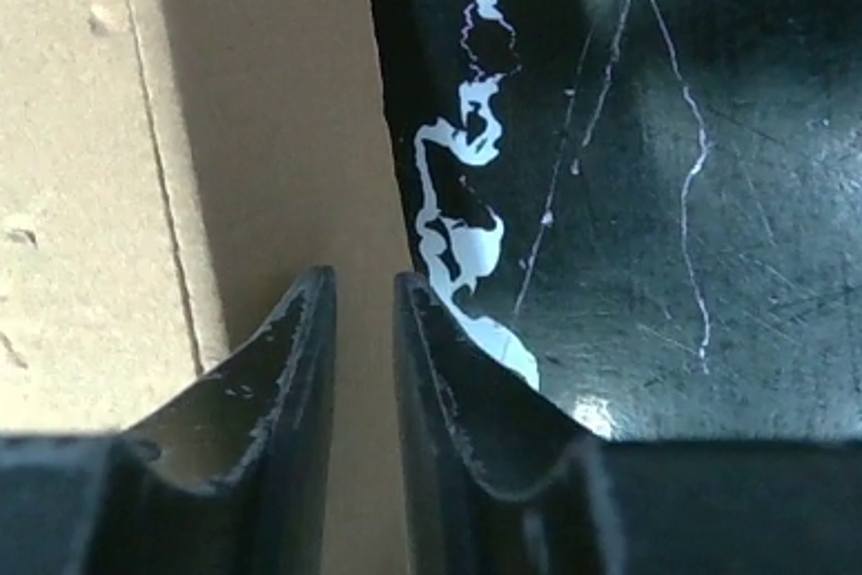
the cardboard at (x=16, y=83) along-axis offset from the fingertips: 1.9 centimetres
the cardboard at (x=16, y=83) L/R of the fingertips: Left
